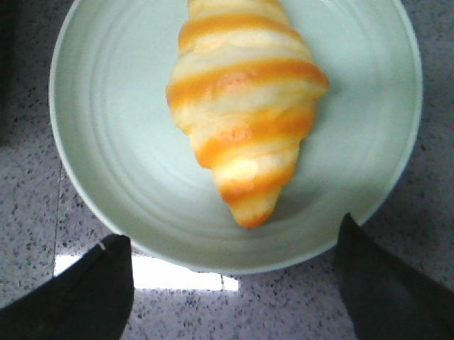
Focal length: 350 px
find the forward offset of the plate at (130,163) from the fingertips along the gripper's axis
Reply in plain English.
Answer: The forward distance from the fingertips along the gripper's pointing direction to the plate is 9.4 cm.
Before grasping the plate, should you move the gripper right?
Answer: No.
